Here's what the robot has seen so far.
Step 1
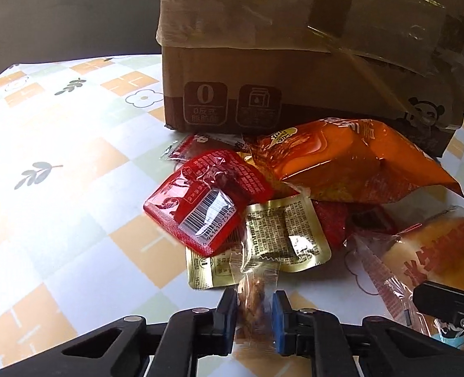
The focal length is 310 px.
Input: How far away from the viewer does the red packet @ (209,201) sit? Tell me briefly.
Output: Depth: 19.7 centimeters.
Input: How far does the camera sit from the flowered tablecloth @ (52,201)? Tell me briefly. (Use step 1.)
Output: Roughly 20.5 centimeters from the viewpoint.
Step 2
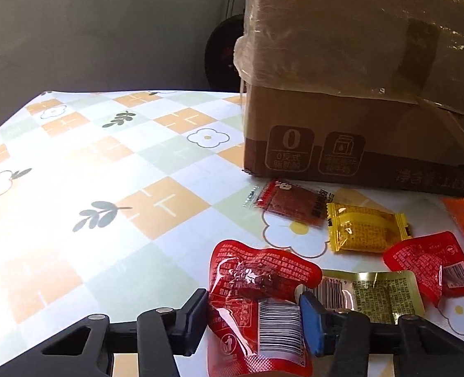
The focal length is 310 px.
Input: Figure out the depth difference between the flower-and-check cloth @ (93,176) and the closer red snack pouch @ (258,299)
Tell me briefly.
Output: 12.8 centimeters.
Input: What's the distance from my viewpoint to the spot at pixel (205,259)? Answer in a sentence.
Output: That's 19.2 centimeters.
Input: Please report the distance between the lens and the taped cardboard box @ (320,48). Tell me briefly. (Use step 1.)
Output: Maybe 20.6 centimeters.
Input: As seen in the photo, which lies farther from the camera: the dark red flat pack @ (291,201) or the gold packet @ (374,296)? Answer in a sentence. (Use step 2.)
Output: I'd go with the dark red flat pack.
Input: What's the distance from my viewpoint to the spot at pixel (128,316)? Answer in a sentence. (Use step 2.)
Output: I'd say 15.5 centimeters.
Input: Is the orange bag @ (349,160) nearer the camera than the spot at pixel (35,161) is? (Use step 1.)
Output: Yes
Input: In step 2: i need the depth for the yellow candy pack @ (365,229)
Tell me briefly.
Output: 20.3 centimeters, roughly.
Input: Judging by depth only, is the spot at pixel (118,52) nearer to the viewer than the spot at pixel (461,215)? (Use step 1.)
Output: No
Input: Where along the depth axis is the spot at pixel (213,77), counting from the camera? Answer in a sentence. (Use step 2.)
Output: The camera is 132.0 centimeters from the spot at pixel (213,77).
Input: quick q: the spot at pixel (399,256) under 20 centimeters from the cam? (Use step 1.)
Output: Yes
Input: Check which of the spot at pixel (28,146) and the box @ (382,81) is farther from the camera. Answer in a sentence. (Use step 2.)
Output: The spot at pixel (28,146) is further away.
